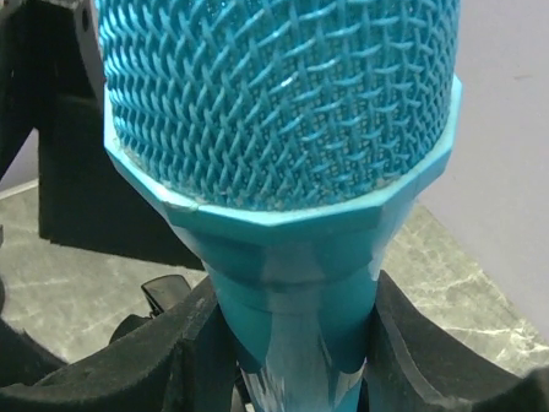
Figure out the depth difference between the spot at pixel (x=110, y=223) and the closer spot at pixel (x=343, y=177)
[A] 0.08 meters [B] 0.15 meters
[B]
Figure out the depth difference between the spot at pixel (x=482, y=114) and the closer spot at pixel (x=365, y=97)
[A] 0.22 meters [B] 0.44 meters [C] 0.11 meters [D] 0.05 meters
[B]
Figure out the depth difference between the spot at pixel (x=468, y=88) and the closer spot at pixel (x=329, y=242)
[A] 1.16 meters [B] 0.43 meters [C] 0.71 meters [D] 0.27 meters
[B]
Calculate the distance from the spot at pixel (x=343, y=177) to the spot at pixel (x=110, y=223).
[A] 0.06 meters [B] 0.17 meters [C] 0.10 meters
[B]
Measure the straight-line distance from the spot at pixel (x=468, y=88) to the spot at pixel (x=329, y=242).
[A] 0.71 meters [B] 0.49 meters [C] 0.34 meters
[B]
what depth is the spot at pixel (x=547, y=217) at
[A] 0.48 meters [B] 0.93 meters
[A]
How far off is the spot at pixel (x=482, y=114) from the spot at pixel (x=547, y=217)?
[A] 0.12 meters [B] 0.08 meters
[A]
